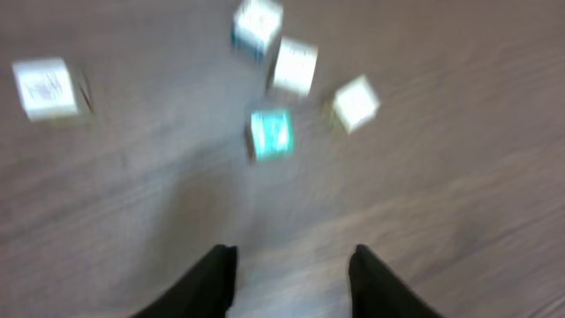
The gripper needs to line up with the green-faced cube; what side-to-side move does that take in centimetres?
Should be 0.9 centimetres to the left.

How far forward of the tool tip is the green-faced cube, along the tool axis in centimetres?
The green-faced cube: 13.4 centimetres.

